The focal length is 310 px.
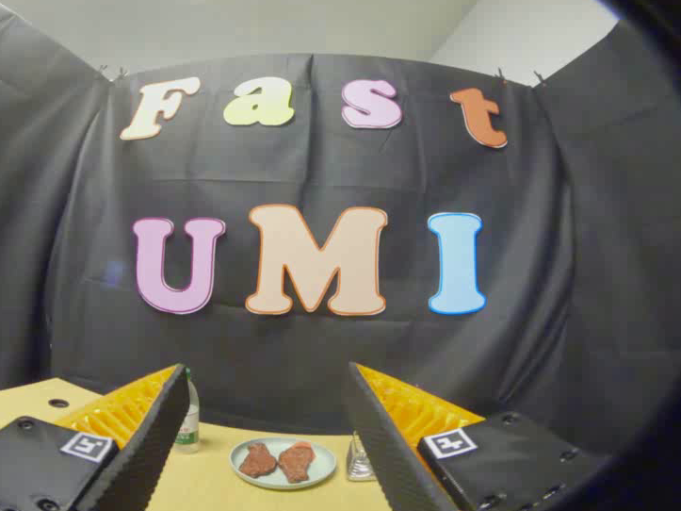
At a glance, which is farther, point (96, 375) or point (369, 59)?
point (369, 59)

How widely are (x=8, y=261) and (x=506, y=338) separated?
4.990 feet

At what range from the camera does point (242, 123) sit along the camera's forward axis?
857mm

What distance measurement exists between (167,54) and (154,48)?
0.12m

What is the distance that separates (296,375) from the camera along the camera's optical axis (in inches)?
29.36

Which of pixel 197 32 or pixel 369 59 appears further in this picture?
pixel 197 32

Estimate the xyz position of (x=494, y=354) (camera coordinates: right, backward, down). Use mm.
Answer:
(470, -786, 325)

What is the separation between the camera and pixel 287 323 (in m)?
0.77

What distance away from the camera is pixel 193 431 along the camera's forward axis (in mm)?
451

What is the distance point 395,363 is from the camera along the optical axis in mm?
769

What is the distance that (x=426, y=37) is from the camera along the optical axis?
1.68 metres

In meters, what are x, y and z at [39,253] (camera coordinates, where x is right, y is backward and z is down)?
(-0.930, -0.624, -0.004)

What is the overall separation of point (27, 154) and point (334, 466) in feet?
4.29

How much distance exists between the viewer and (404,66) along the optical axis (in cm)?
95.1

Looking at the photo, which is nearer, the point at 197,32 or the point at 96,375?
the point at 96,375

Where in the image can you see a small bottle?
(188, 420)

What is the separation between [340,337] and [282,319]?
16.1cm

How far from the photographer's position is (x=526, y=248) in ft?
2.79

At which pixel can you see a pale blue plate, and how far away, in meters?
(277, 482), 0.392 meters
